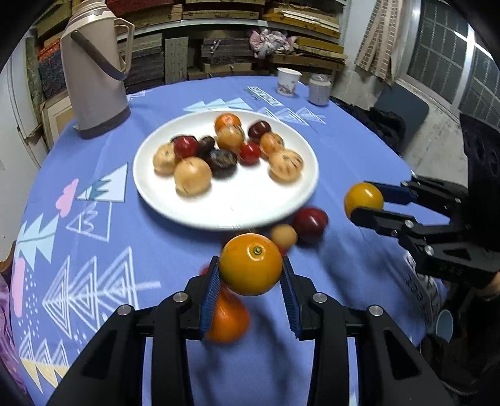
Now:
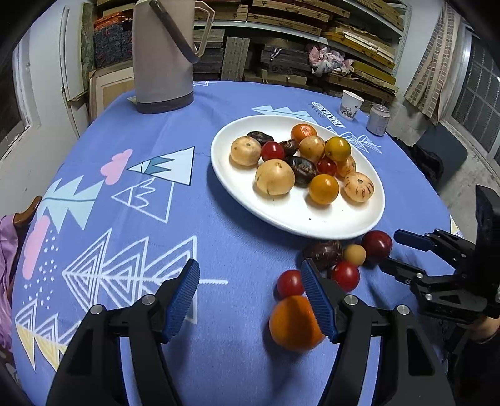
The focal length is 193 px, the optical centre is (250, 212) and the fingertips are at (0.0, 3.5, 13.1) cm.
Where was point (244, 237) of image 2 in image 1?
[170, 239]
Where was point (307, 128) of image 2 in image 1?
[228, 117]
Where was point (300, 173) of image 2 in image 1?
[217, 165]
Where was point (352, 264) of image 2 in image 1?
[281, 247]
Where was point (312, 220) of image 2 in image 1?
[234, 209]
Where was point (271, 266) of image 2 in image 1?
[197, 262]
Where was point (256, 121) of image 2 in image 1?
[181, 123]
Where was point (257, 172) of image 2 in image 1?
[175, 175]
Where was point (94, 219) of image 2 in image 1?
[56, 251]
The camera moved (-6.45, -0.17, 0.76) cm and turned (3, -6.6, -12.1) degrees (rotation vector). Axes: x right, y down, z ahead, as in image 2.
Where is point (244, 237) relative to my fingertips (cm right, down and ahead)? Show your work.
Match in image 1: (170, 239)
Lens distortion: too large to triangulate
Depth by eye ~ 20.0 cm
Right of the camera = (x - centre x) * depth / focal length = (244 - 250) * 20.0 / 193 = -0.6 cm
Down from the camera = (y - centre y) * depth / focal length = (237 - 212) * 20.0 / 193 = 2.6 cm
From the fingertips = (right, down, depth) - fingertips = (-0.6, 2.6, 20.0) - (0.0, 3.5, 13.1) = (-0.6, -0.9, 6.9) cm
Between the fingers? no
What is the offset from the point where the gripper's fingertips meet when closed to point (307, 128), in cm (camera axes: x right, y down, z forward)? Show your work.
Match in image 1: (228, 117)
Lens distortion: too large to triangulate
Depth by eye ~ 28.1 cm
Right of the camera ~ 9.2 cm
Down from the camera ~ -13.7 cm
From the fingertips = (right, down, depth) - fingertips = (9.2, -13.7, 28.1) - (0.0, 3.5, 13.1) = (9.2, -17.2, 15.0) cm
Between the fingers? no
